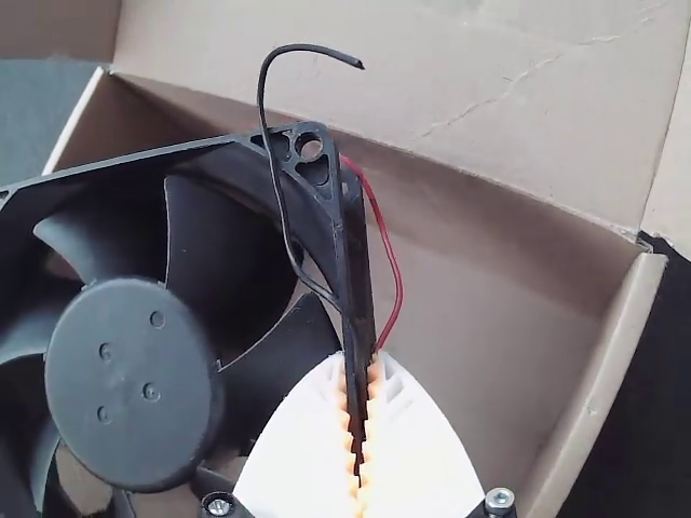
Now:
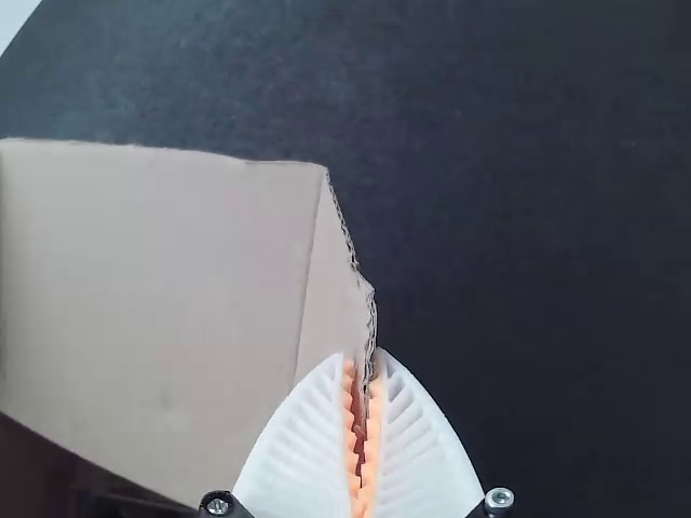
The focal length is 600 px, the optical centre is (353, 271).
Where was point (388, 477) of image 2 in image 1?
moved
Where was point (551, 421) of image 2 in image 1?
out of view
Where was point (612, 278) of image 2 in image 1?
out of view
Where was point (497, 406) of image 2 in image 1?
out of view
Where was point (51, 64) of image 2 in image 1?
out of view
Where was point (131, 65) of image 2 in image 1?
out of view
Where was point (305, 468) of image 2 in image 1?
moved
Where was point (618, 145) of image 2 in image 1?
out of view
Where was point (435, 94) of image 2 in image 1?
out of view
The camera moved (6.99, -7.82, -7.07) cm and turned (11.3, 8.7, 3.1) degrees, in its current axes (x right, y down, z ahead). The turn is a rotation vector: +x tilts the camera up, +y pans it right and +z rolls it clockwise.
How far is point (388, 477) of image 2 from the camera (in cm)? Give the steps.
Match in image 1: it moved, so can't triangulate
Depth by eye ≈ 11.2 cm
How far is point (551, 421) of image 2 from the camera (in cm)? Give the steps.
Match in image 1: out of view, so can't triangulate
Depth by eye ≈ 27.0 cm
